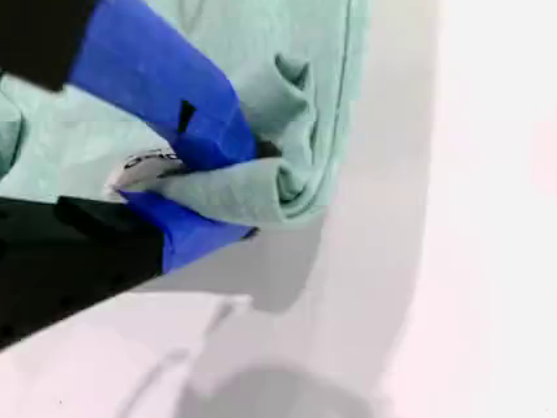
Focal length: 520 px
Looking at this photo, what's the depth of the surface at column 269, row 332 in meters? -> About 0.130 m
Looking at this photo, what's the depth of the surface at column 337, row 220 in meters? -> About 0.121 m
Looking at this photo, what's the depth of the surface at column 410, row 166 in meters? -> About 0.111 m
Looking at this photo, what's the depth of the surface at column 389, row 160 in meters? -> About 0.114 m
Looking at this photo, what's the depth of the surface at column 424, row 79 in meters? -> About 0.111 m
